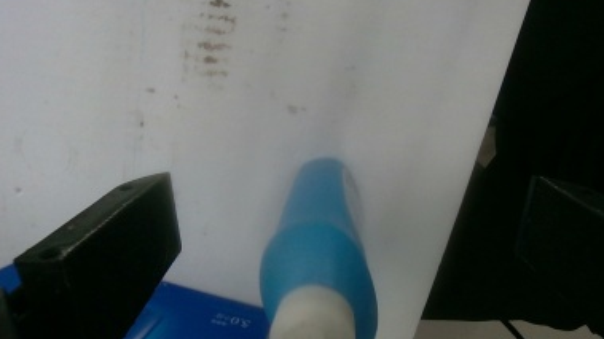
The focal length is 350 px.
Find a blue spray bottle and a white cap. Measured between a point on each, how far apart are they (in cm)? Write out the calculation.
Blue spray bottle: pixel (317, 293), depth ~ 13.3 cm
White cap: pixel (313, 323), depth ~ 12.4 cm
Gap in the image plane ~ 0.8 cm
Depth gap = 13.3 - 12.4 = 0.9 cm
Distance = sqrt(gap in the image plane**2 + depth gap**2) = sqrt(0.8**2 + 0.9**2) = 1.2 cm
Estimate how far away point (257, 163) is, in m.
0.31
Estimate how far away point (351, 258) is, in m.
0.15
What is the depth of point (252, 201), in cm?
31.8
